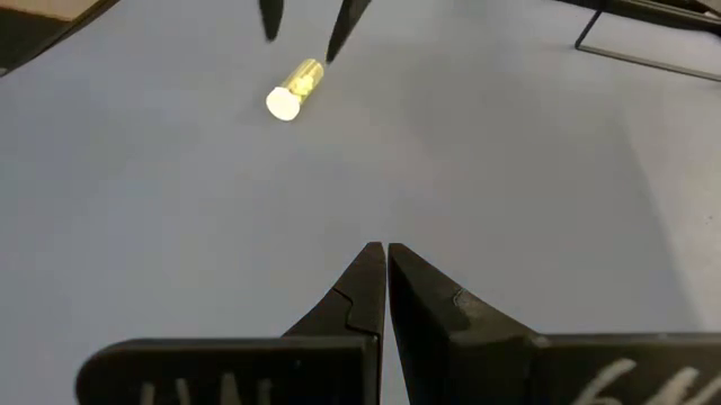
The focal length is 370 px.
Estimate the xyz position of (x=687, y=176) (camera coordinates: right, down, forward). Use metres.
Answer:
(0.306, -0.022, 0.336)

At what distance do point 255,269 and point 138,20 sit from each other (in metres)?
0.302

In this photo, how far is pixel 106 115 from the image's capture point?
11.25 inches

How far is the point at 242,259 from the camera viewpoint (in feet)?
0.766

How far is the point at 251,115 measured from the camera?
30.8 centimetres

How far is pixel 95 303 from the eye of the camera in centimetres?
20.6

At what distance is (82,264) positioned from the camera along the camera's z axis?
0.217 meters

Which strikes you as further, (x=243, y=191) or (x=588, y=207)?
(x=588, y=207)

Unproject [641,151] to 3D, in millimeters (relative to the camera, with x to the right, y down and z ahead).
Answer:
(272, -47, 347)

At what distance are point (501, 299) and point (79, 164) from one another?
1.005 ft

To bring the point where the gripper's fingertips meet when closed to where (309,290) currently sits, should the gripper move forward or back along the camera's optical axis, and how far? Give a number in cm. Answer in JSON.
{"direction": "forward", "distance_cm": 11.8}

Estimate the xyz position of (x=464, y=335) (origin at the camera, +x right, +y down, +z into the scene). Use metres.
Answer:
(0.017, 0.022, 0.058)

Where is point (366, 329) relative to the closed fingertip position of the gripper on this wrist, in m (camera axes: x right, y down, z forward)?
(-0.009, 0.003, -0.049)

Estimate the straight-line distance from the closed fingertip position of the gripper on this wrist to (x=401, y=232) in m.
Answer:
0.153

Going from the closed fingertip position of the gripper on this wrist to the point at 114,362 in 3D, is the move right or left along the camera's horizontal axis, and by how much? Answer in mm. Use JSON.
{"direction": "left", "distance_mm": 33}

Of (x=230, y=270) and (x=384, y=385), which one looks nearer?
(x=384, y=385)

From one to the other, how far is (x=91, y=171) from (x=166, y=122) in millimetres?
65

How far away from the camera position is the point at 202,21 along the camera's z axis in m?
0.374

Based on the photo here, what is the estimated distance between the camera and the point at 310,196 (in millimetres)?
268

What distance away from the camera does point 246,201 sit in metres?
0.258

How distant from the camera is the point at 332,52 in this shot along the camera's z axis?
25.2 cm

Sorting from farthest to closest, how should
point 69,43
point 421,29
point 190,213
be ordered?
point 421,29 → point 69,43 → point 190,213

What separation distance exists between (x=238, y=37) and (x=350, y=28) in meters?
0.181

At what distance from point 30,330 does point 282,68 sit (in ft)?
0.884

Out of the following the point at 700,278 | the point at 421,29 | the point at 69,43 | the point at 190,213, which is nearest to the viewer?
the point at 190,213

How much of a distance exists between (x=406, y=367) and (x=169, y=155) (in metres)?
0.251
